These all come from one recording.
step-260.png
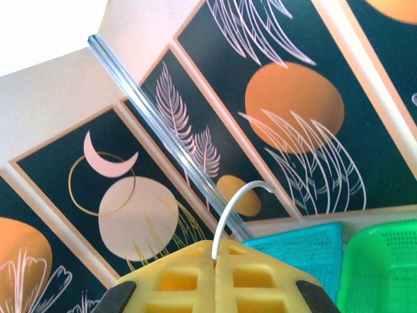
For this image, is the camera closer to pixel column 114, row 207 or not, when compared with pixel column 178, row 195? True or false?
true
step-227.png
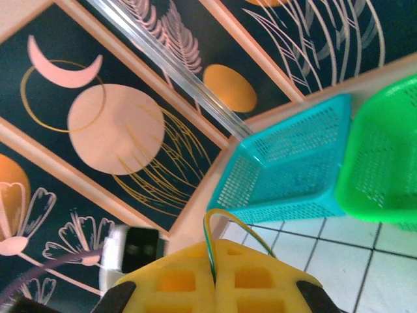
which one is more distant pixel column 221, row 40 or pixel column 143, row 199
Pixel column 143, row 199 is the farther one.
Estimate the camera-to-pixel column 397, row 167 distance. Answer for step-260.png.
Maybe 0.520 meters.
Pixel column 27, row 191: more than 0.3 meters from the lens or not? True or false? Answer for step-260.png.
true
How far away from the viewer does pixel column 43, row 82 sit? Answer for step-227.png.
Close to 0.630 meters.
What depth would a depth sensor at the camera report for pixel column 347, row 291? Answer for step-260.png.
I'd say 0.507 meters.
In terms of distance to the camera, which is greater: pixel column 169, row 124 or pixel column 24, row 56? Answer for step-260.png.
The more distant is pixel column 169, row 124.
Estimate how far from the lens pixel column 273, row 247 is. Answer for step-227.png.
Looks like 0.543 meters.
